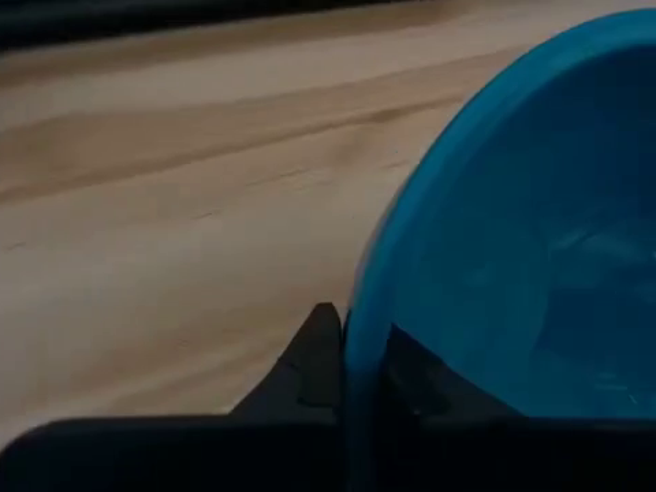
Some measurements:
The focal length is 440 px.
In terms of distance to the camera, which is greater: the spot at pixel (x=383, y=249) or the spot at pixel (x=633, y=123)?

The spot at pixel (x=633, y=123)

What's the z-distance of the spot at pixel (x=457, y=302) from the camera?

About 0.120 m

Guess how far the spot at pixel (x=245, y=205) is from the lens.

About 0.214 m

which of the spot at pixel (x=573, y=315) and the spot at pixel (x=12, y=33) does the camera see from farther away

The spot at pixel (x=12, y=33)

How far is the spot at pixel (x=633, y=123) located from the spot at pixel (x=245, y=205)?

About 0.155 m

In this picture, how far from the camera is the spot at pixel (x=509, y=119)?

About 0.088 m

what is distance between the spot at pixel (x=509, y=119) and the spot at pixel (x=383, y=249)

About 0.037 m

